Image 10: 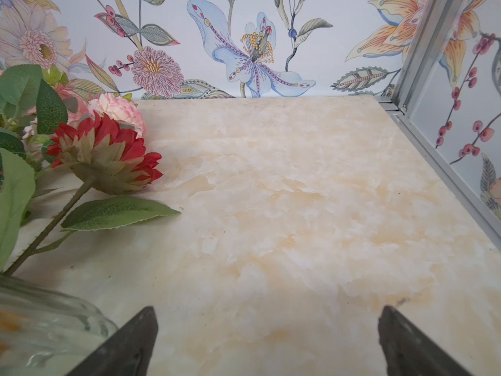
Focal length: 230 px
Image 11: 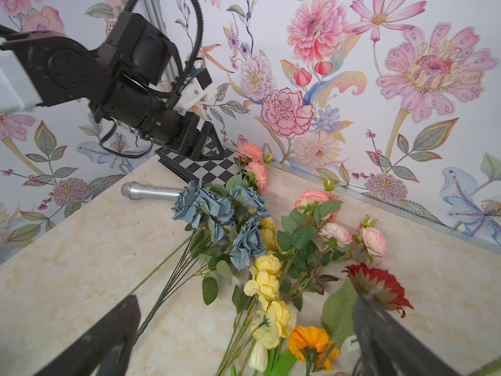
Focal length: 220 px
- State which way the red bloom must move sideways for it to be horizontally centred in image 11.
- left
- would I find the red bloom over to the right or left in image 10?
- left
